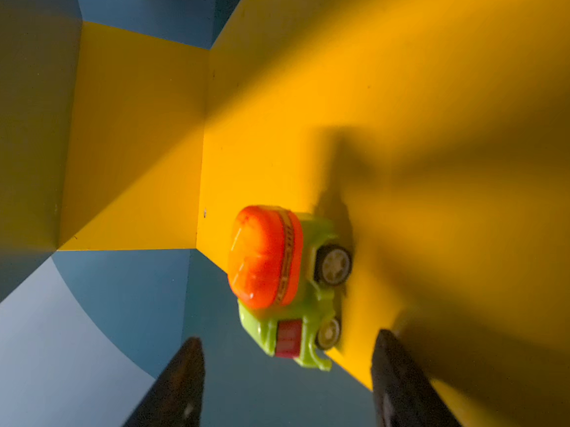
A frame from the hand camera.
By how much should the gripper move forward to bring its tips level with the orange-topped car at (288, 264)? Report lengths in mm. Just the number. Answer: 14
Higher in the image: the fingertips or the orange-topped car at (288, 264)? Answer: The orange-topped car at (288, 264).
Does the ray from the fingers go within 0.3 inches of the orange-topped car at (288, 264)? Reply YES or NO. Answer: NO.
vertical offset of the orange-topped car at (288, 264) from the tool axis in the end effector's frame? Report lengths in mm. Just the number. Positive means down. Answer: -20
